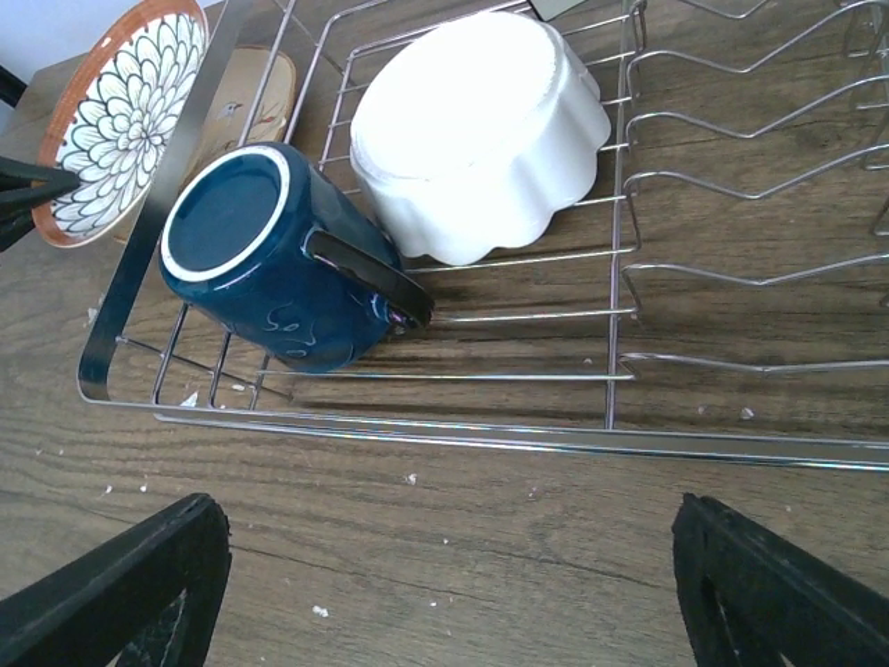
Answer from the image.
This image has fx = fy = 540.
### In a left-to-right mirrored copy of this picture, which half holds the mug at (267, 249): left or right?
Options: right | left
right

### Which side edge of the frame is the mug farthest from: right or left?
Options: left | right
right

